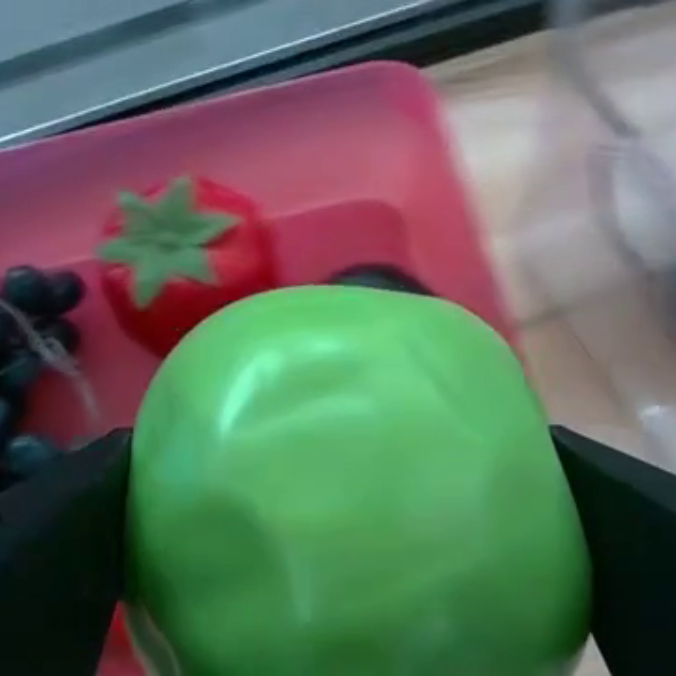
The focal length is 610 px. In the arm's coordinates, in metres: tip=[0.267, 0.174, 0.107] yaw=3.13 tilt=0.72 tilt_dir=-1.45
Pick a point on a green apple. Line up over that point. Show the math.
Green apple: at (350, 479)
Where the gripper would land: (345, 449)
Error right in the image ≈ 0.001 m
Error up in the image ≈ -0.011 m
Image right, in the arm's axes = (cos(yaw), sin(yaw)) = (cos(3.13), sin(3.13)) = (-1.000, 0.012)
Image up, in the arm's axes = (-sin(yaw), cos(yaw)) = (-0.012, -1.000)
Move = error right × image right + error up × image up = 0.001 × (-1.000, 0.012) + (-0.011) × (-0.012, -1.000) = (-0.001, 0.011) m
Target = tip + move = (0.267, 0.174) + (-0.001, 0.011) = (0.266, 0.185) m
Length of the move = √((-0.001)² + 0.011²) = 0.011 m
Lined up already (within 0.02 m)? 0.011 < 0.02, so yes
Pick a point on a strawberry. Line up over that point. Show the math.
Strawberry: at (175, 254)
Where the gripper would land: (345, 449)
Error right in the image ≈ -0.055 m
Error up in the image ≈ 0.076 m
Image right, in the arm's axes = (cos(yaw), sin(yaw)) = (cos(3.13), sin(3.13)) = (-1.000, 0.012)
Image up, in the arm's axes = (-sin(yaw), cos(yaw)) = (-0.012, -1.000)
Move = error right × image right + error up × image up = -0.055 × (-1.000, 0.012) + 0.076 × (-0.012, -1.000) = (0.054, -0.077) m
Target = tip + move = (0.267, 0.174) + (0.054, -0.077) = (0.321, 0.097) m
Length of the move = √(0.054² + (-0.077)²) = 0.094 m
Lined up already (within 0.02 m)? 0.094 ≥ 0.02, so no
